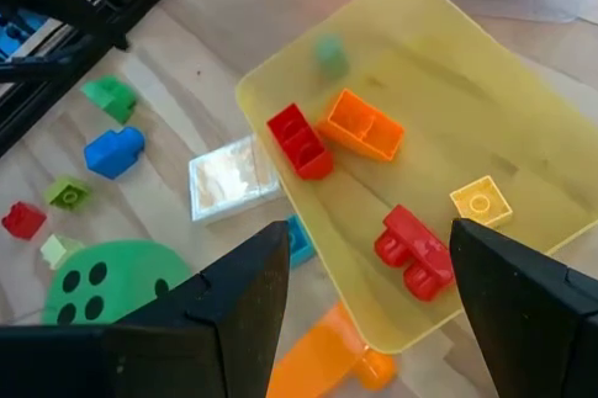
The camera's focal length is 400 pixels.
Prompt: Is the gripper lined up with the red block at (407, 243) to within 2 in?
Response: No.

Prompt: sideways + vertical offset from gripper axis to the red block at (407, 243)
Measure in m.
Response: Aligning the claw with the red block at (407, 243) in gripper coordinates takes 0.036 m to the right and 0.088 m down.

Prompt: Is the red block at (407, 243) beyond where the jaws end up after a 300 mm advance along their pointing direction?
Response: No.

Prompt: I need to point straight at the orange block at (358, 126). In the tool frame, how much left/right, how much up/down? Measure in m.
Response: Go 0.004 m to the right and 0.024 m down.

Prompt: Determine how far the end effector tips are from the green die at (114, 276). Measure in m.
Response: About 0.261 m straight-line.

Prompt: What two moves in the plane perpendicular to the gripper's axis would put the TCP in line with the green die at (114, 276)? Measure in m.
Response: The alignment correction needed for the green die at (114, 276) in the gripper frame is 0.177 m to the left and 0.118 m down.

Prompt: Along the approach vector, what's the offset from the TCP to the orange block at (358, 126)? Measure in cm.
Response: 22.8 cm along the approach axis.

